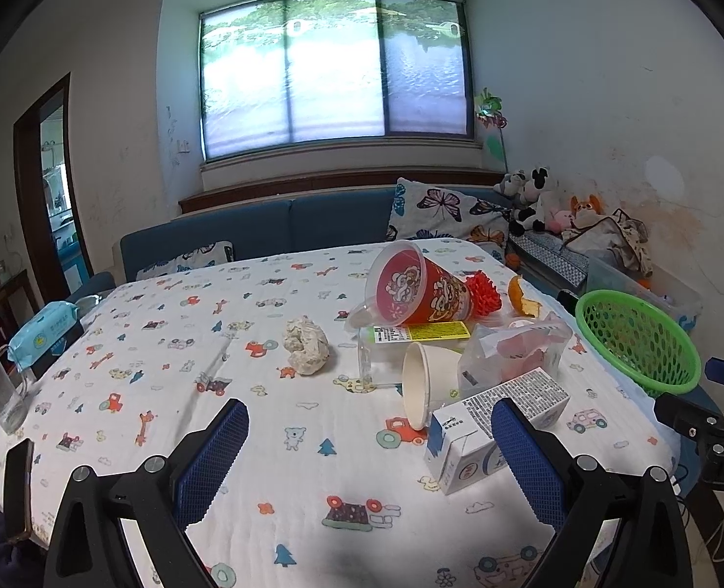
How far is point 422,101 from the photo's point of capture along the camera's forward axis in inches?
73.93

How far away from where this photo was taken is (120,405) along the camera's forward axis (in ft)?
0.89

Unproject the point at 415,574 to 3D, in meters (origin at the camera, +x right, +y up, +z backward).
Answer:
(0.034, -0.180, -0.129)

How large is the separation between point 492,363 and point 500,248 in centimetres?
127.4

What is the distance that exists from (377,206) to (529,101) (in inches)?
44.00

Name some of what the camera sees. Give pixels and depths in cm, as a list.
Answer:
- table (173, 335): 41.8 cm

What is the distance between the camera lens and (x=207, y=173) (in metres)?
1.85

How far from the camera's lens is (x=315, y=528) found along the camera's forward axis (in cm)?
16.5

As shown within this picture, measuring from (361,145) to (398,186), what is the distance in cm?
77.6

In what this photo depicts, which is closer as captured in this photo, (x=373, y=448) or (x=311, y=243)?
(x=373, y=448)

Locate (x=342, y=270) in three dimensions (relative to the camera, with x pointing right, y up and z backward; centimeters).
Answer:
(-3.8, 4.7, -59.1)

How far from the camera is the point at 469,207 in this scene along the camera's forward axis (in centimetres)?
132.1

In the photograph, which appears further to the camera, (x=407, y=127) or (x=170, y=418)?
(x=407, y=127)

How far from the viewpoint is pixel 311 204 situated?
1373 millimetres

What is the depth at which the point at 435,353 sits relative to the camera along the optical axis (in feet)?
0.77

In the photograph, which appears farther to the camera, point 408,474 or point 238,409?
point 408,474

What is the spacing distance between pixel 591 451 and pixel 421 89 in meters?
2.35

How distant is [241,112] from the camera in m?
1.78
